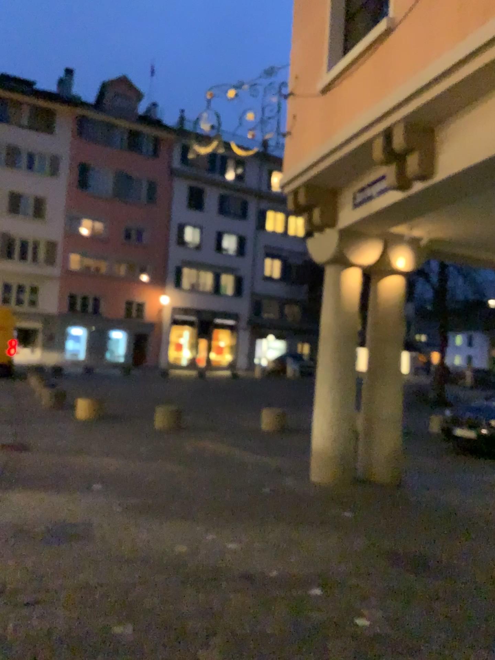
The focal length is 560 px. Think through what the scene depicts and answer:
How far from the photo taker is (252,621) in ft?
9.49

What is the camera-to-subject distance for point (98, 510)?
4.77 m

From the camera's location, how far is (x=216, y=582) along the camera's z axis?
10.9ft

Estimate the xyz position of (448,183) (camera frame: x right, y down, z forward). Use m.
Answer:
(1.63, -1.13, 4.49)

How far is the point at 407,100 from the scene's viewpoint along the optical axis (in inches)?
179

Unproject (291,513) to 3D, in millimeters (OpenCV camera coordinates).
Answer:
(394, 1672, 4895)

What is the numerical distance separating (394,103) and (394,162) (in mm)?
503

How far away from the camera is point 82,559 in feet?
11.8

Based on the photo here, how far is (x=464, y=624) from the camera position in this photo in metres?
3.00

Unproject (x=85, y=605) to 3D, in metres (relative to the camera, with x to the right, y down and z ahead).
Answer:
(-0.85, 1.49, 2.93)

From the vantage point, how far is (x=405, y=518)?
4.91 meters

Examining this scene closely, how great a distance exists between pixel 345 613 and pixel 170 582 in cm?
103

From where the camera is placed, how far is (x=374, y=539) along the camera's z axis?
431 cm

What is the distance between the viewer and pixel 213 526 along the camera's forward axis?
447cm
